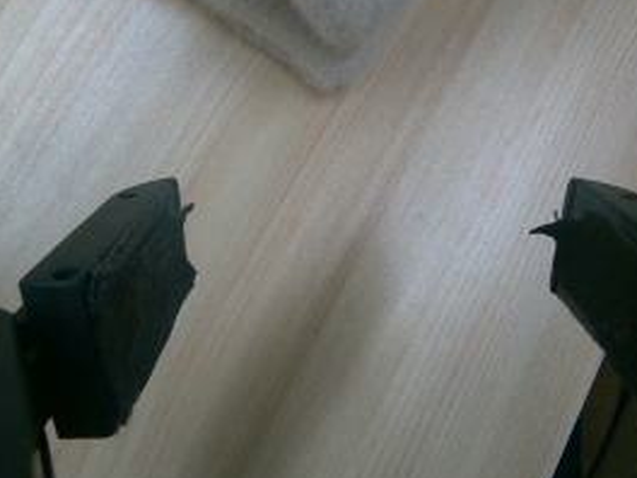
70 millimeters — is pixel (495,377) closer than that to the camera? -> No
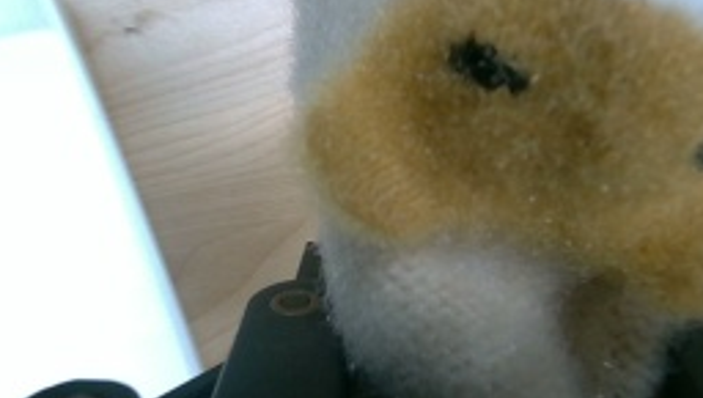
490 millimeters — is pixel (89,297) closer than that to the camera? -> Yes
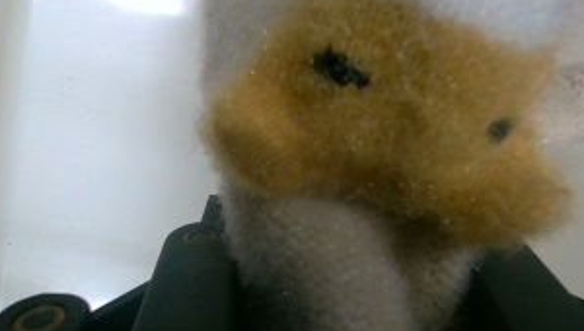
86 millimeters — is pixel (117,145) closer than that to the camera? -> No
